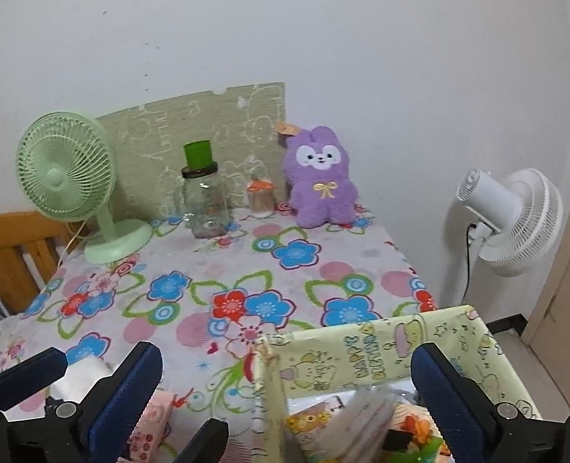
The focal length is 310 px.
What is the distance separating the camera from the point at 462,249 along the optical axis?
0.85m

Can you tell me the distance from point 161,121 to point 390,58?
0.54 metres

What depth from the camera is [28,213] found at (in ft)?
2.04

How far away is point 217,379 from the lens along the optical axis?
11.89 inches

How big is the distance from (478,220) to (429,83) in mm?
355

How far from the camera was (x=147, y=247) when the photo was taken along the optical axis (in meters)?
0.59

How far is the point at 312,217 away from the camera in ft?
1.92

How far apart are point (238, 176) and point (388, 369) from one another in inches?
21.78

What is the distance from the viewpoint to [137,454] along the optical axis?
0.21m

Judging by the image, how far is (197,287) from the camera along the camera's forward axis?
0.46m

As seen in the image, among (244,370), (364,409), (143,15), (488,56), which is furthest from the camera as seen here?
(488,56)

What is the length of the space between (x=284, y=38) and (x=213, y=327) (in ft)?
1.90

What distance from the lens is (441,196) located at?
0.76 meters

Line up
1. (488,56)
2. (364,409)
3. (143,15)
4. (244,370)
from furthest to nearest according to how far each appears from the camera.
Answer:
(488,56) → (143,15) → (244,370) → (364,409)

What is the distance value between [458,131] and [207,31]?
65.3cm

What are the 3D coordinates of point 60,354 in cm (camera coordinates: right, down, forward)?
(-12.9, 6.6, 12.8)

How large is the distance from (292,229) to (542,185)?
0.59 metres

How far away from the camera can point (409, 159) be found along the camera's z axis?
709mm

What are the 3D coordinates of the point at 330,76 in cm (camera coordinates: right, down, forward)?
(10.0, -34.4, 61.0)

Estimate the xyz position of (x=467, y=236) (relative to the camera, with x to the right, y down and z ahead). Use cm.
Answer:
(44.4, 0.4, 64.7)

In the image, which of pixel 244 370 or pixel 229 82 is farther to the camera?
pixel 229 82

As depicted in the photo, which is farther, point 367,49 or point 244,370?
point 367,49

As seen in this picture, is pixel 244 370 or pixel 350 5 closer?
pixel 244 370
